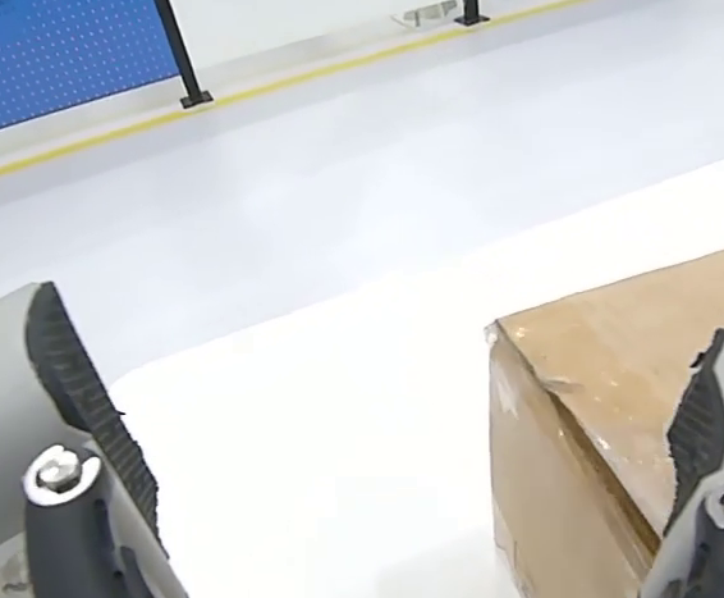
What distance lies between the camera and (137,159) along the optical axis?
2.412 meters

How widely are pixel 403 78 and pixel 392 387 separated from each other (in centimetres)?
244.4

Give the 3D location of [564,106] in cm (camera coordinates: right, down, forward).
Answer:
(74.5, -70.6, 221.9)

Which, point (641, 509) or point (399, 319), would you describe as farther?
point (399, 319)

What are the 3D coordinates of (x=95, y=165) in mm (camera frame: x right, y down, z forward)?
(-1034, -516, 2415)

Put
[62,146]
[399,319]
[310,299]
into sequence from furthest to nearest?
[62,146] → [310,299] → [399,319]

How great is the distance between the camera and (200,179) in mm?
2199

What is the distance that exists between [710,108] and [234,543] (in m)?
2.279

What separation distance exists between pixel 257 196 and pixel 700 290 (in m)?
1.906

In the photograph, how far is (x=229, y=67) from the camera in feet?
9.400

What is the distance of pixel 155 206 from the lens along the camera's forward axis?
208.5 centimetres

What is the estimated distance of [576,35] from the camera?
2773mm

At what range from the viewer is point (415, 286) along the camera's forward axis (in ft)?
1.637

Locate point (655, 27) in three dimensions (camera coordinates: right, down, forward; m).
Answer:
(1.343, -1.245, 2.719)

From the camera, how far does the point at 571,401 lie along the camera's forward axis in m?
0.189

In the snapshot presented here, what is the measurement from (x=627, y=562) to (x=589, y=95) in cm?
238.2

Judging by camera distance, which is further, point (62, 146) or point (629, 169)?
point (62, 146)

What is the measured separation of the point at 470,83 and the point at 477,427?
2.347 meters

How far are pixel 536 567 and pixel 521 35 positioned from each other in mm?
3044

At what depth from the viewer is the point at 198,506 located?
0.368 m

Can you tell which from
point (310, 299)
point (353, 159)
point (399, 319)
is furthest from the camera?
point (353, 159)

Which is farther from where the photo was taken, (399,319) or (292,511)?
(399,319)

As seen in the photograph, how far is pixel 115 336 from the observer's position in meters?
1.596
